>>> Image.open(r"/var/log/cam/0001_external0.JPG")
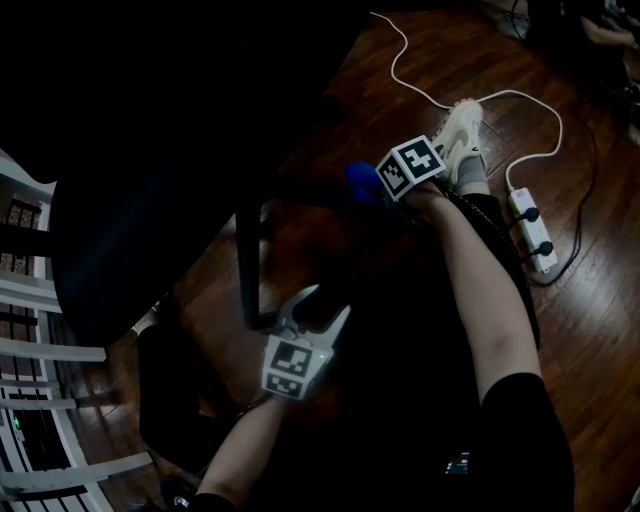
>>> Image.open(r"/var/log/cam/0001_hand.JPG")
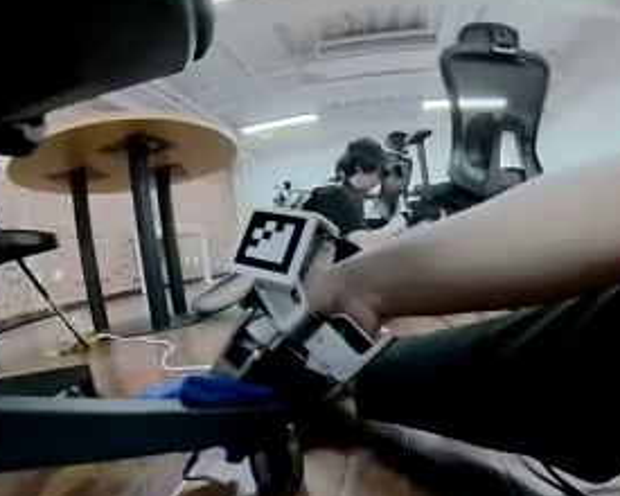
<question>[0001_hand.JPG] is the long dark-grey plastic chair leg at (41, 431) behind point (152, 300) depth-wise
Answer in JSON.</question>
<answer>{"answer": false}</answer>
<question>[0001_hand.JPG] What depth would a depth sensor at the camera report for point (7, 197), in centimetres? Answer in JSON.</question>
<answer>{"answer_cm": 247.1}</answer>
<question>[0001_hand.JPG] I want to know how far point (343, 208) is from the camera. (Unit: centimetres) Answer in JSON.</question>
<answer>{"answer_cm": 147.2}</answer>
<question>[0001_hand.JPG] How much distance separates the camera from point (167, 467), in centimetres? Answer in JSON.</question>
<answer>{"answer_cm": 31.4}</answer>
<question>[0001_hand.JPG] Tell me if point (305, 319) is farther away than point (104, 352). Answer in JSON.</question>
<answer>{"answer": false}</answer>
